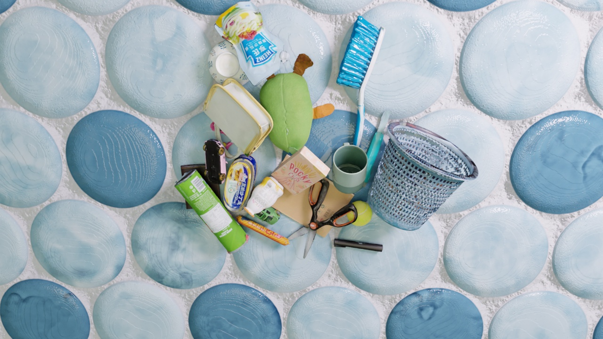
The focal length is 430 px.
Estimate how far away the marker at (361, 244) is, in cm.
116.4
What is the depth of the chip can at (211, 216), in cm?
111.7
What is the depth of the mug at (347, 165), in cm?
106.3
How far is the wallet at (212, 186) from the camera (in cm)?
114.2
